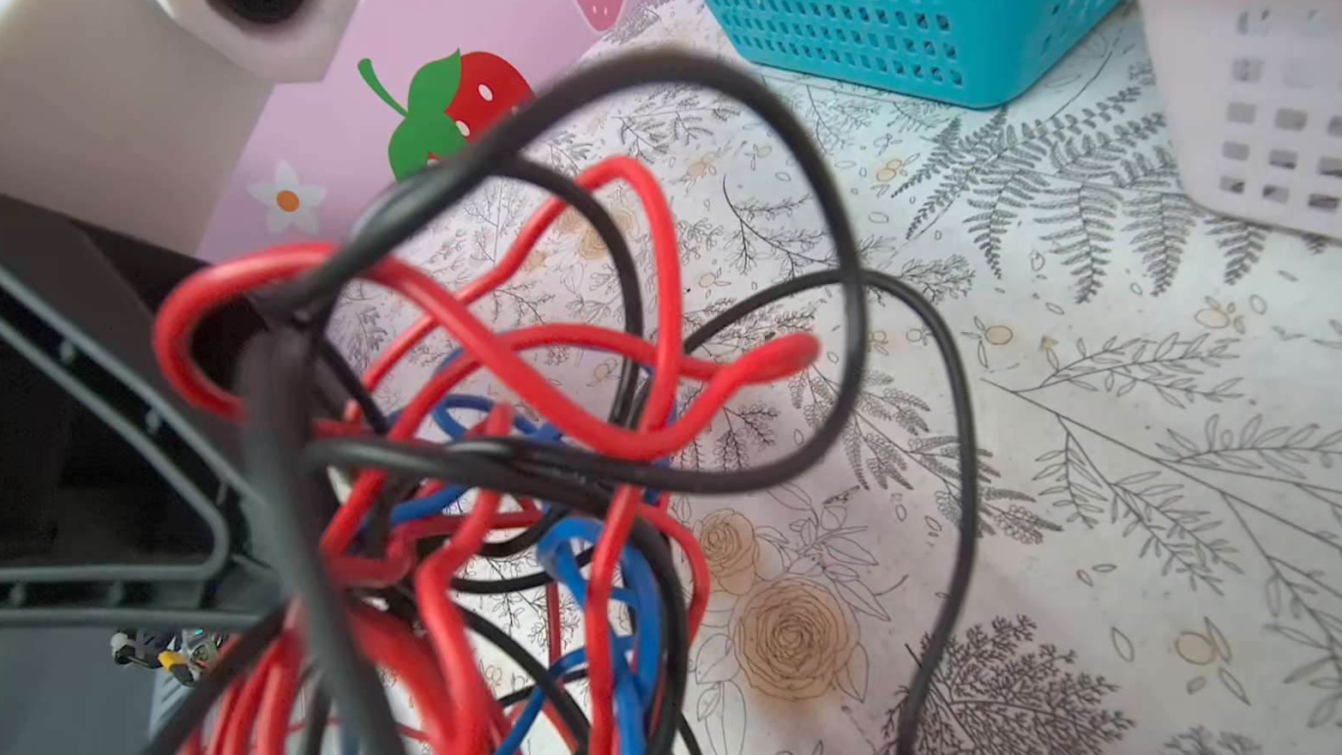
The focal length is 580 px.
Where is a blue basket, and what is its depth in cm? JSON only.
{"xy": [952, 27], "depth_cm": 23.1}
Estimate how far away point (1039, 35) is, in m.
0.229
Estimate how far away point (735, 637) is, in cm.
19.9
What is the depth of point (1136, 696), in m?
0.145
